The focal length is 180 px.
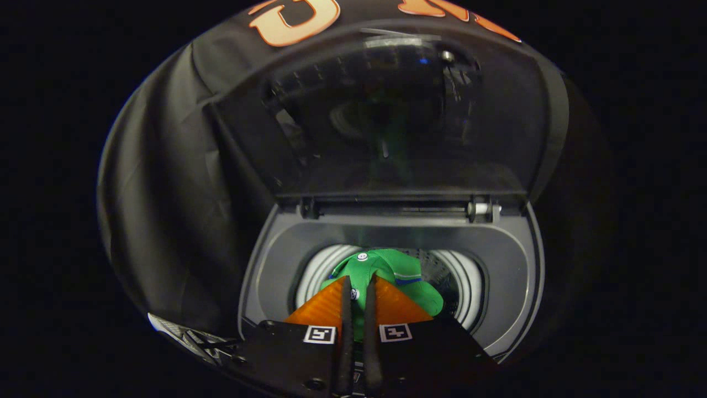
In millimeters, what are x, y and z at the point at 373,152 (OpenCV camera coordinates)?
(16, -63, 193)

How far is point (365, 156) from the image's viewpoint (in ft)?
0.653

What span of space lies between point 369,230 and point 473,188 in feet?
0.482

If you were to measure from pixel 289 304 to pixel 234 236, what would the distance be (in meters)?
0.539

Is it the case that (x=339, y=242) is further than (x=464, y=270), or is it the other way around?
(x=339, y=242)

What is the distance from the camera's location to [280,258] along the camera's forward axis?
0.790 ft

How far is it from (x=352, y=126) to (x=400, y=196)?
0.111 metres

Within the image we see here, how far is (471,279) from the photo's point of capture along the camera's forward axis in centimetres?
18.9

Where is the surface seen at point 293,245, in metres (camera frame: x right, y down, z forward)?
(-0.103, 0.079, 0.263)

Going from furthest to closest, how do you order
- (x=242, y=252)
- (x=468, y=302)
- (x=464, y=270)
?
1. (x=242, y=252)
2. (x=464, y=270)
3. (x=468, y=302)

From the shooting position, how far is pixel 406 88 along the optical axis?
0.401ft

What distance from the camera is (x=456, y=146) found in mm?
153

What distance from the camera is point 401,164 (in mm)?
192

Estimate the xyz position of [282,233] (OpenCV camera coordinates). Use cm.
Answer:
(-11.3, 5.4, 24.5)

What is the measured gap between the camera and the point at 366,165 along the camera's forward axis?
20.7 cm

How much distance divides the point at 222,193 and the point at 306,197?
0.527 metres

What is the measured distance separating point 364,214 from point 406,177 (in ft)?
0.258

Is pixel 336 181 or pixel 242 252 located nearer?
pixel 336 181

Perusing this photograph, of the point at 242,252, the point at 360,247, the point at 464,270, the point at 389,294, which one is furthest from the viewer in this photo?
the point at 242,252

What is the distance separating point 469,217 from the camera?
17.9cm

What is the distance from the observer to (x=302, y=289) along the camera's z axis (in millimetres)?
254

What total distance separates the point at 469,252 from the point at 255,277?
0.308 meters

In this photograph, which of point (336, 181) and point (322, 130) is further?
point (336, 181)
